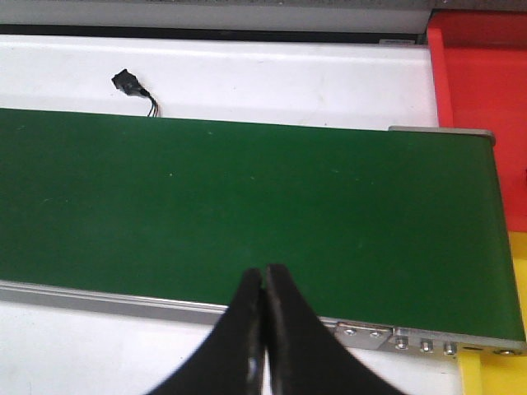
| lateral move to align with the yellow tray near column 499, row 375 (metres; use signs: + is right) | 0.16 |
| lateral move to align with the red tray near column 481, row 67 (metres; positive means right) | 0.22 |
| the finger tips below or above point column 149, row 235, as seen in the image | below |
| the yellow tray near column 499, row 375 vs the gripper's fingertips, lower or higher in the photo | lower |
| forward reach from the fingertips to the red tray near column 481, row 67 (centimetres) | 35 |
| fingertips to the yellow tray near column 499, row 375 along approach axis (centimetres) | 13 |
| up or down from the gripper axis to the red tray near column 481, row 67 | up |
